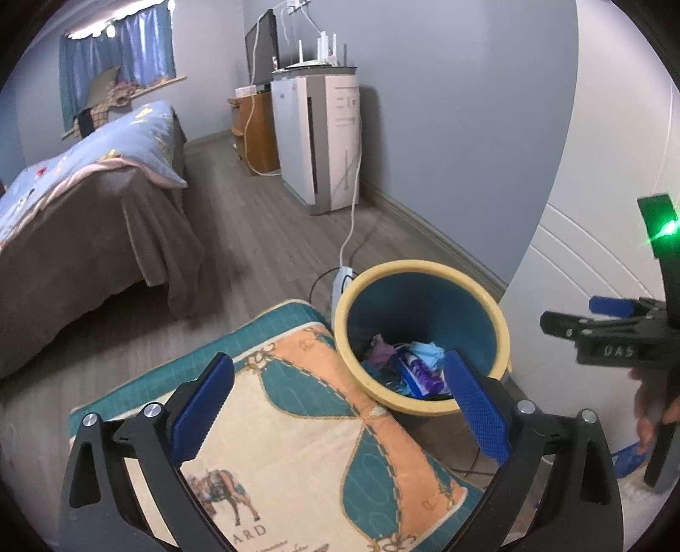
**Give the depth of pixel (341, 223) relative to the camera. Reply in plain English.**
The scene depth at pixel (341, 223) is 1021 millimeters.

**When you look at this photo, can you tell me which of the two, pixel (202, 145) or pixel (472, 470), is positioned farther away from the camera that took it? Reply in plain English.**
Looking at pixel (202, 145) and pixel (472, 470), the one further back is pixel (202, 145).

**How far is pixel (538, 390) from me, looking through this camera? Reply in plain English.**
Measured from the camera, pixel (538, 390) is 440 millimeters away.

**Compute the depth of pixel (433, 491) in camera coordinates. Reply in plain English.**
Looking through the camera, pixel (433, 491) is about 208 millimeters away.

